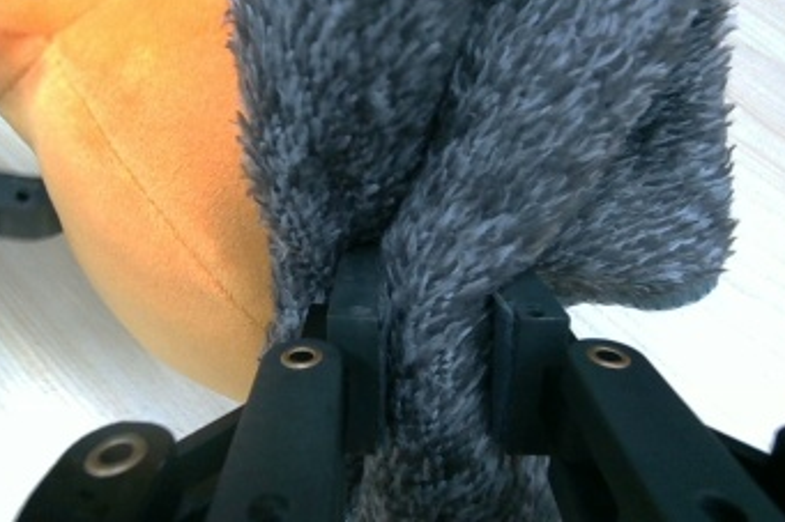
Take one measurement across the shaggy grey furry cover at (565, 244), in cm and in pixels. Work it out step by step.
Physical size ≈ 8.7 cm
Endpoints: (272, 244), (728, 244)
Size in the image = 728 - 272 = 456 px
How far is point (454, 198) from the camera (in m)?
0.080
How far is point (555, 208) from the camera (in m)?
0.081
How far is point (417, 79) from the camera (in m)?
0.078
